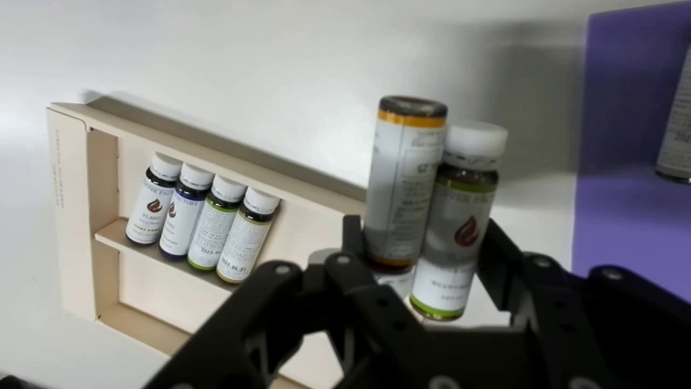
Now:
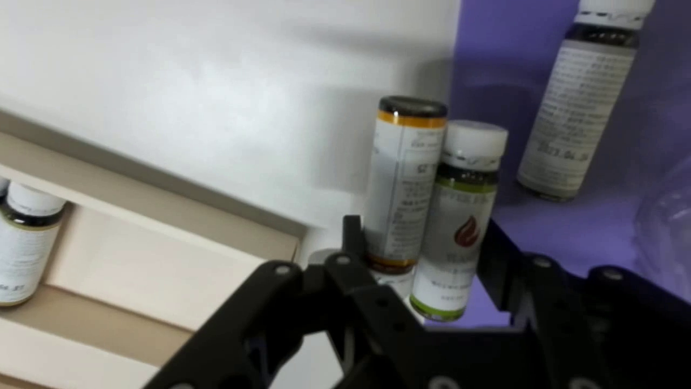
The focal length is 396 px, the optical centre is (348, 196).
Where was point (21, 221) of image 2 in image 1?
[251, 218]
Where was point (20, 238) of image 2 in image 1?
[249, 230]
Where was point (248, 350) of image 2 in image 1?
on the gripper
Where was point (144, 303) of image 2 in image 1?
hidden
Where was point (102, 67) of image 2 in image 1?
[308, 107]
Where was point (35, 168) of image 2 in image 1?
[264, 179]
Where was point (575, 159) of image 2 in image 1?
out of view
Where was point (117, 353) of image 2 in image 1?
hidden
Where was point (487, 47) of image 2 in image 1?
[616, 58]
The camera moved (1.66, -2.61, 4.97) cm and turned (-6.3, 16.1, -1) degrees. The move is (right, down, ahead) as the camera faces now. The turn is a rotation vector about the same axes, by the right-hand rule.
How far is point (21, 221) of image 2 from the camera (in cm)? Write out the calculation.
Match in image 1: (251, 218)
Lens distortion: small
Without the rotation = (251, 218) rotated by (6.3, -16.1, 1) degrees = (120, 171)
Shift in x = 120 - 21 = 99 px
Pixels from centre = 120 - 348 = -228 px
Depth = (focal length × move right - pixels from centre × move ahead) / shift = (396 × 1.66 - (-228) × 4.97) / 99 = (657.36 - (-1133.16)) / 99 = 1790.52 / 99 = 18.1 cm
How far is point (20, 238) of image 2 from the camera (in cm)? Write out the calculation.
Match in image 1: (249, 230)
Lens distortion: small
Without the rotation = (249, 230) rotated by (6.3, -16.1, 1) degrees = (118, 185)
Shift in x = 118 - 20 = 98 px
Pixels from centre = 118 - 348 = -230 px
Depth = (focal length × move right - pixels from centre × move ahead) / shift = (396 × 1.66 - (-230) × 4.97) / 98 = (657.36 - (-1143.1)) / 98 = 1800.46 / 98 = 18.4 cm
